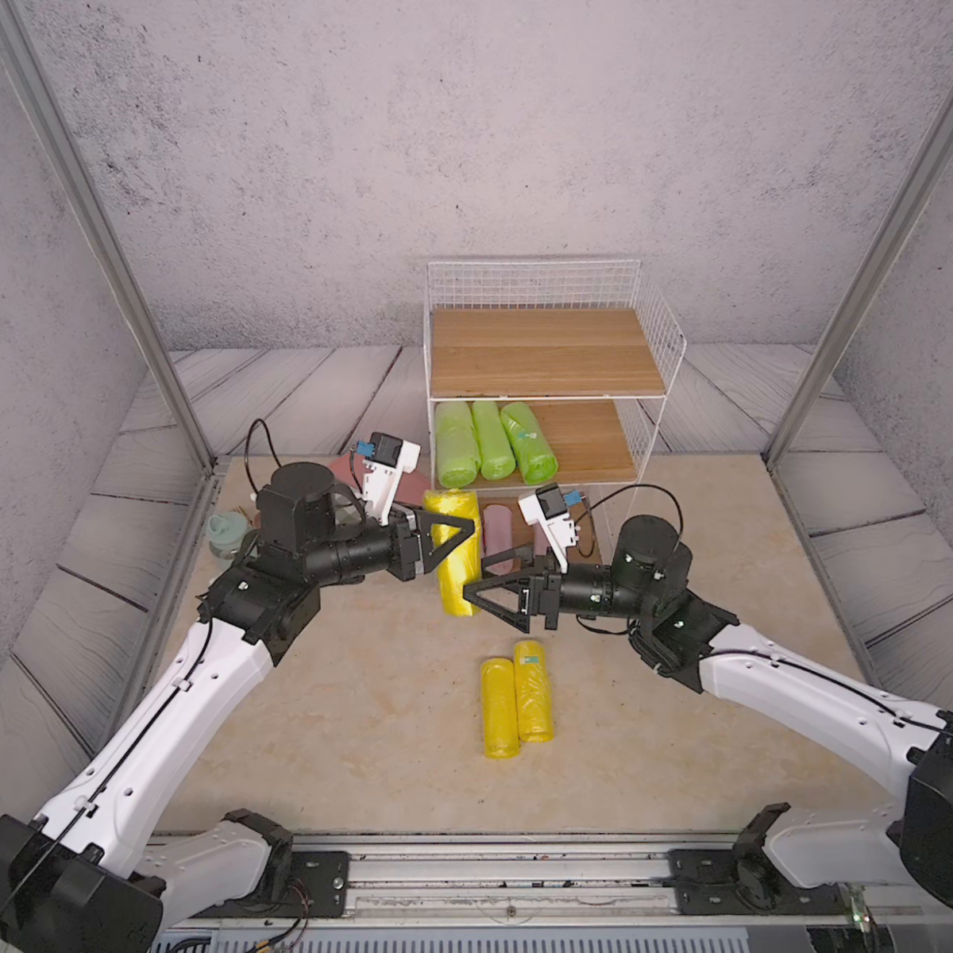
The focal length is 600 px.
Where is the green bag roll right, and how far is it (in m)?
(497, 461), 0.840 m
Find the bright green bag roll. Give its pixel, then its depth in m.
(538, 464), 0.839 m
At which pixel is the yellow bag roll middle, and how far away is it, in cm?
(499, 706), 85.6 cm
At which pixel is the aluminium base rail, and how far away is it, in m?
(582, 885), 0.758 m
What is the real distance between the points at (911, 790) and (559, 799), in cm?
48.2
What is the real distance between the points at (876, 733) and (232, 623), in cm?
51.3
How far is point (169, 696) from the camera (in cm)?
45.6
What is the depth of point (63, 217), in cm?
84.4
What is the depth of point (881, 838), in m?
0.49
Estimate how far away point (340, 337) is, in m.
1.07
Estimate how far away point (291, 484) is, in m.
0.54
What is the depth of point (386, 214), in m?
0.91
